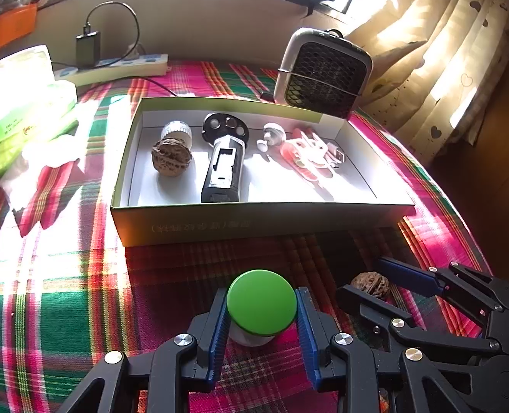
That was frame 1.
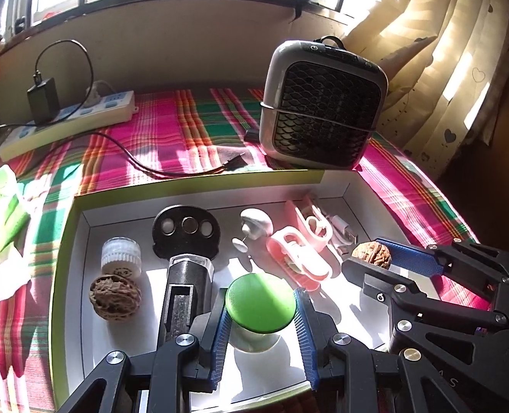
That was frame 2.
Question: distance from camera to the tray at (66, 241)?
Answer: 12 centimeters

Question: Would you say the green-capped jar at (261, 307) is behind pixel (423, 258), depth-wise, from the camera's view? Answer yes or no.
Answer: no

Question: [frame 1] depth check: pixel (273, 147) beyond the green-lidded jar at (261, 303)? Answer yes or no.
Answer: yes

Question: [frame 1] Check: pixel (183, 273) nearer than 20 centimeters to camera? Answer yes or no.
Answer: yes

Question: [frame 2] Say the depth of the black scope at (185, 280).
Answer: 12 centimeters

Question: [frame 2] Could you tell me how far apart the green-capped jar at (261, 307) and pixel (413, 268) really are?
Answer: 11 centimeters

